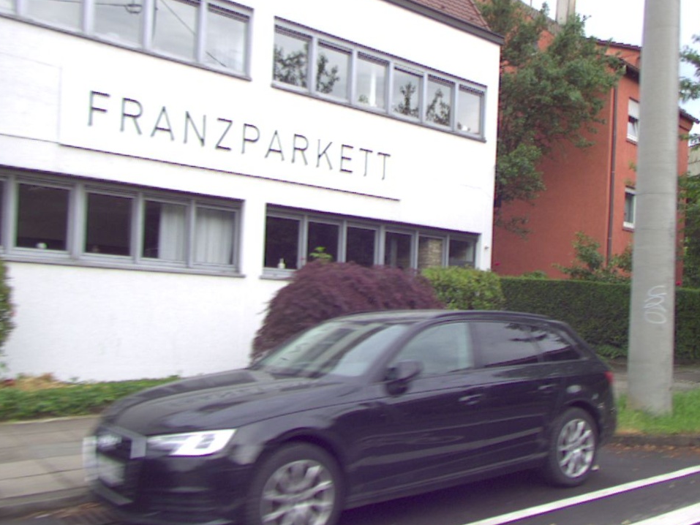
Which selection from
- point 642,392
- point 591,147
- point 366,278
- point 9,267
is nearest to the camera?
point 642,392

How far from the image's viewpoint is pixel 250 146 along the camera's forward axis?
49.8ft

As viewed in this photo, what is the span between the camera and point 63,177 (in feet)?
42.8

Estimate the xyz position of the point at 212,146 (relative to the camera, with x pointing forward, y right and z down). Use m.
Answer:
(14.63, -2.74, -2.22)

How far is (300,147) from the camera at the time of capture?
15.8 meters

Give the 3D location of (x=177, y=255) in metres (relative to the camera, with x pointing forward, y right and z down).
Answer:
(14.87, -3.52, -0.12)

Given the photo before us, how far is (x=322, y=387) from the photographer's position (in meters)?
4.60

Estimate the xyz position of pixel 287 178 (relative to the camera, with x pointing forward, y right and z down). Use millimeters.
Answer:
(15707, -1323, -1737)

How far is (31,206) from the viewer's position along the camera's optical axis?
18373mm

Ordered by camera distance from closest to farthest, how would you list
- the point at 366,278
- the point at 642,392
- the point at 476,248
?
the point at 642,392, the point at 366,278, the point at 476,248

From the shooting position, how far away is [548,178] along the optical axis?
960 inches

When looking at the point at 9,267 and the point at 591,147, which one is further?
the point at 591,147

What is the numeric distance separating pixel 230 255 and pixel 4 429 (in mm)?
8527

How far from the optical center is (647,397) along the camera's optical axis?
8.67 metres

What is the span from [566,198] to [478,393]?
19.9m

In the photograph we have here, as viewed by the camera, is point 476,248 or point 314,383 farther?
point 476,248

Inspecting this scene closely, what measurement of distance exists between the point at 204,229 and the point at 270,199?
1.51 m

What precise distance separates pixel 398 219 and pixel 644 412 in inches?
392

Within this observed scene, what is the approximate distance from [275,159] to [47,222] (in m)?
6.94

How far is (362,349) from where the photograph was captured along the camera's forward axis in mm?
6553

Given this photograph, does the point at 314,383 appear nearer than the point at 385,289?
Yes

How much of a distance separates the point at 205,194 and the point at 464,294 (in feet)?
18.3

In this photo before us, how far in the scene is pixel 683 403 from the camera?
896 centimetres
